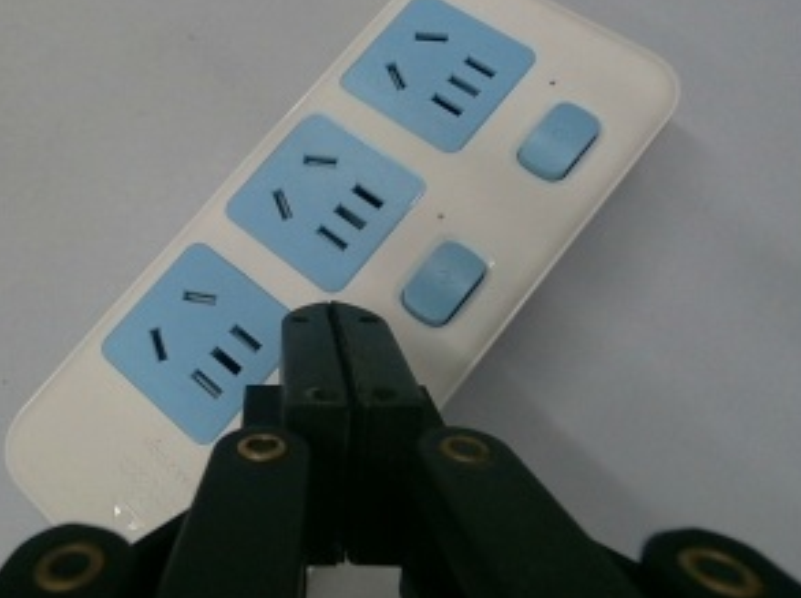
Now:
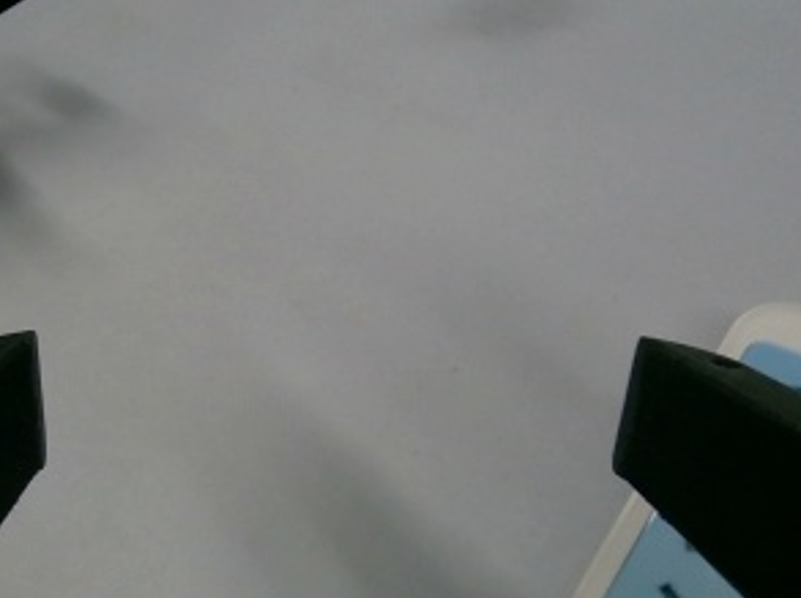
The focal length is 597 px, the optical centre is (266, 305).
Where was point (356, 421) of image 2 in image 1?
[91, 86]
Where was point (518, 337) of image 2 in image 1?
[256, 7]
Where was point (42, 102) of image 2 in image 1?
out of view
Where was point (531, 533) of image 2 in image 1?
[224, 181]
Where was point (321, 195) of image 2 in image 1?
out of view
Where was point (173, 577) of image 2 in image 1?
out of view
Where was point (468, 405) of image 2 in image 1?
[196, 71]
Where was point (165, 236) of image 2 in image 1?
out of view
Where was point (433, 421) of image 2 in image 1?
[161, 86]
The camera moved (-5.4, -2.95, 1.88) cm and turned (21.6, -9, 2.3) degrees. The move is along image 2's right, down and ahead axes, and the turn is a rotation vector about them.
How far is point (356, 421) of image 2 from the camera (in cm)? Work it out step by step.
In image 1: (91, 86)
Lens distortion: small
With the camera's turn undone = (91, 86) rotated by (-21.6, 9, -2.3) degrees = (194, 328)
Shift in x = 194 - 356 = -162 px
Pixels from centre = 194 - 266 = -72 px
Depth = (focal length * move right - pixels from centre * move ahead) / shift = (597 * (-5.4) - (-72) * 1.88) / (-162) = (-3223.8 - (-135.36)) / (-162) = -3088.44 / (-162) = 19.1 cm
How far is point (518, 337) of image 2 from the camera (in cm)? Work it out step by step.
In image 1: (256, 7)
Lens distortion: small
With the camera's turn undone = (256, 7) rotated by (-21.6, 9, -2.3) degrees = (341, 251)
Shift in x = 341 - 518 = -177 px
Pixels from centre = 341 - 266 = 75 px
Depth = (focal length * move right - pixels from centre * move ahead) / shift = (597 * (-5.4) - 75 * 1.88) / (-177) = (-3223.8 - 141) / (-177) = -3364.8 / (-177) = 19.0 cm
